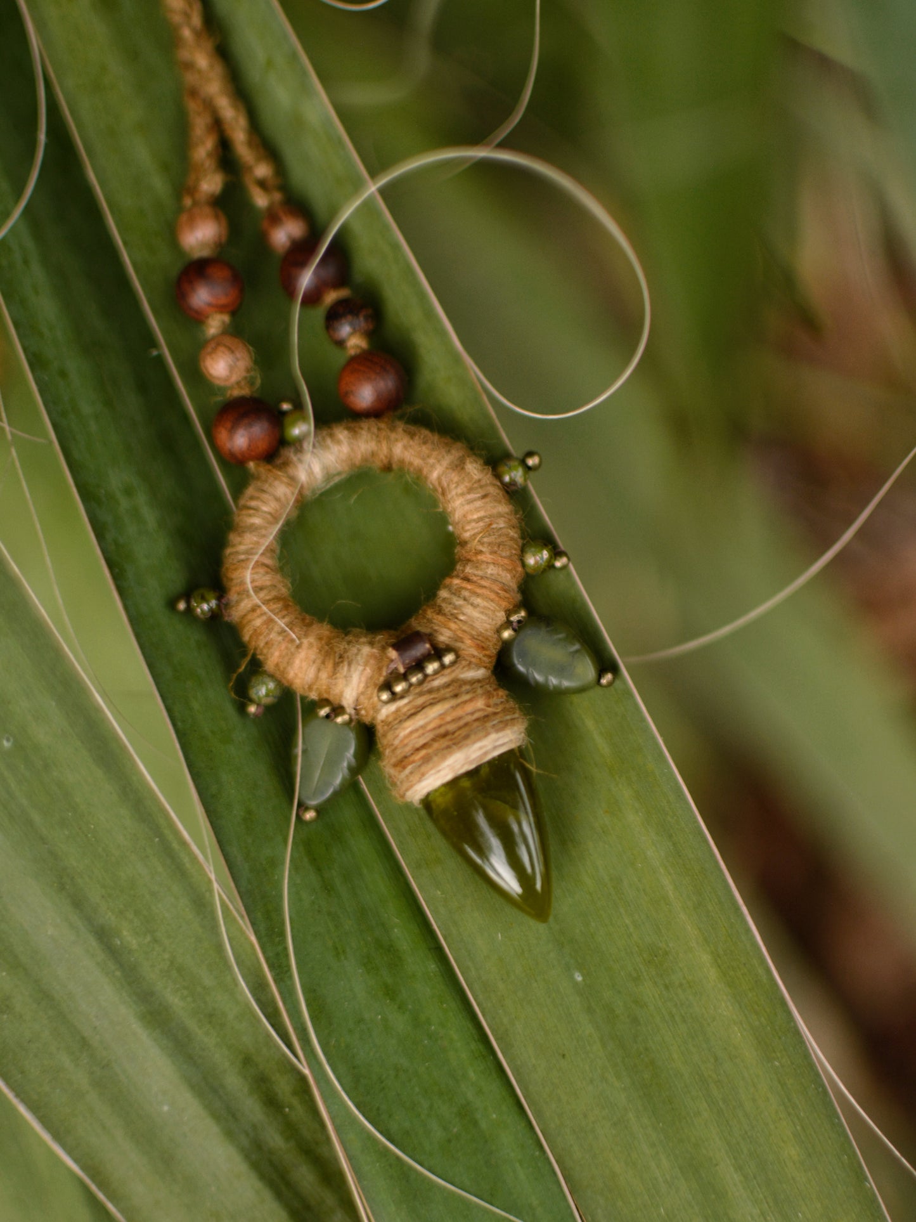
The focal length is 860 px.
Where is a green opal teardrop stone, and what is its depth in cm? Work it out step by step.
Pixel: (499, 830)
Edge pixels: (468, 772), (545, 920)
Apparent size = √((545 - 468)² + (920 - 772)²) = 167 px
Physical size ≈ 2.1 cm
Distance from the camera = focal length × physical size / apparent size = 860 × 2.1 / 167 = 10.8 cm
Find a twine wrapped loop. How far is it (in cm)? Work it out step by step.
Pixel: (362, 656)
Edge pixels: (317, 433), (464, 770)
Apparent size = √((464 - 317)² + (770 - 433)²) = 368 px
Physical size ≈ 4.8 cm
Distance from the camera = focal length × physical size / apparent size = 860 × 4.8 / 368 = 11.2 cm
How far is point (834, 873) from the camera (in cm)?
11.7
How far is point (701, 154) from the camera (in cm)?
11.2
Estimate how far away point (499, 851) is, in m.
0.105
